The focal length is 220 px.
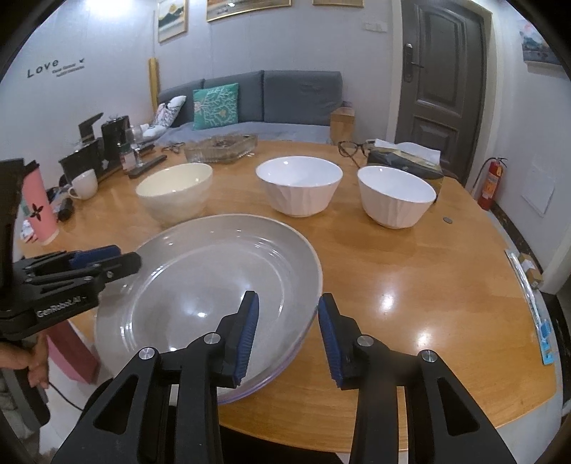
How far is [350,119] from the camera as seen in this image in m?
0.911

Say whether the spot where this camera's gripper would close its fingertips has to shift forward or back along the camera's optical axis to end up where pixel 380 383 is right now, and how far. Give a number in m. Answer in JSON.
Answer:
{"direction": "back", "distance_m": 0.077}

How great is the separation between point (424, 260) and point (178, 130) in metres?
1.842

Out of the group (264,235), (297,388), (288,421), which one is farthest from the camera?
(264,235)

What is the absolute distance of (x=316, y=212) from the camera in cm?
29.2

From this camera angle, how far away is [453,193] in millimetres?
404

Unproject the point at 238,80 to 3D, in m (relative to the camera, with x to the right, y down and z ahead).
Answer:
(-0.385, -1.342, 1.429)

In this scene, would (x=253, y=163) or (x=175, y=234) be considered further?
(x=253, y=163)

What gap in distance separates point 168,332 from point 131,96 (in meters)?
2.455

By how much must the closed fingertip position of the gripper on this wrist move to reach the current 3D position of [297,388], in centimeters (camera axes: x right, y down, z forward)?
(0.8, 7.1, 0.7)

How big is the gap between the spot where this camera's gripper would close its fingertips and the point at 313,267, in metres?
0.035

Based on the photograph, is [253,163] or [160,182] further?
[253,163]

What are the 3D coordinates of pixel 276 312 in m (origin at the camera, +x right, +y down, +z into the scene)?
(-0.006, 0.049, 0.149)

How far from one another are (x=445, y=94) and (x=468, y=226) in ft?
6.257

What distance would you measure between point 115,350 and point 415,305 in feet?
0.895

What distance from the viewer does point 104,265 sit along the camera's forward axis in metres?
0.127

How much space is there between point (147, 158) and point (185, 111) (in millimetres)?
1465

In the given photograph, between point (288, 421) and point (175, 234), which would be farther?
point (175, 234)

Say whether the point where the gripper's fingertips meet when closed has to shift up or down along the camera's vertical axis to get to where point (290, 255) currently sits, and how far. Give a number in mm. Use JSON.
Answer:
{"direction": "up", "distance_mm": 26}

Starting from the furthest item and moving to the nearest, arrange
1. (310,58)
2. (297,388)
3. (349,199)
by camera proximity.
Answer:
(310,58), (349,199), (297,388)

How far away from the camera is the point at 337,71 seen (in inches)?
50.68

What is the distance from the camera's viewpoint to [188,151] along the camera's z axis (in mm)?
494

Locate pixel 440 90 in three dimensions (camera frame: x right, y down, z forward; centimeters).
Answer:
(136.6, -133.6, 121.0)

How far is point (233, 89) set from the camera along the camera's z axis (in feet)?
4.748

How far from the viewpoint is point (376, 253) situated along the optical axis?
0.249 meters

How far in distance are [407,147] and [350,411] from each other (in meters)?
0.460

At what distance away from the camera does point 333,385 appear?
0.137 metres
